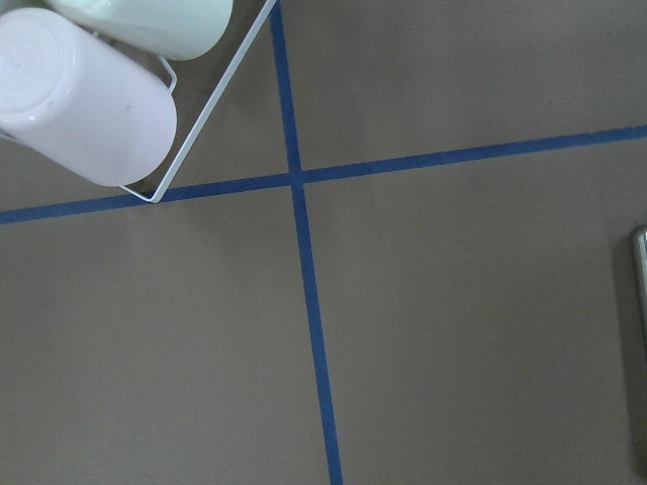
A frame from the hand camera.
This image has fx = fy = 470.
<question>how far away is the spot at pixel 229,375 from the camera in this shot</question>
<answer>367 millimetres</answer>
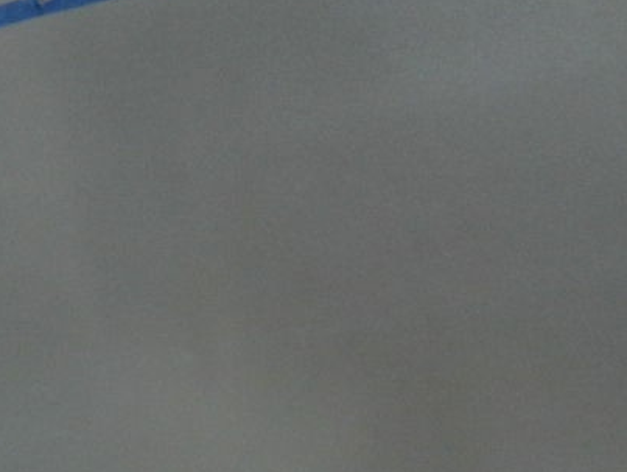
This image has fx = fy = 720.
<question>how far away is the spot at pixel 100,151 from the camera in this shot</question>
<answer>313 millimetres</answer>
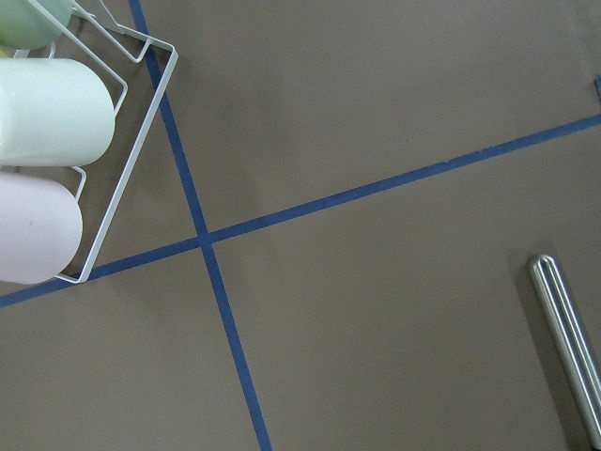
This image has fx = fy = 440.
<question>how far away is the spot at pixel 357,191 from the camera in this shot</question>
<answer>401 millimetres</answer>
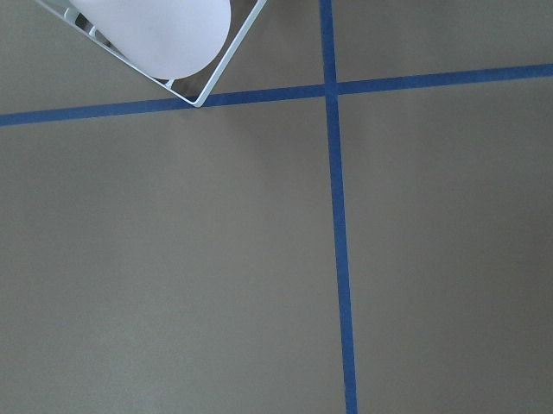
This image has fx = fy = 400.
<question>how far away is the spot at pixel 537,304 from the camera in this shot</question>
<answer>327 millimetres</answer>
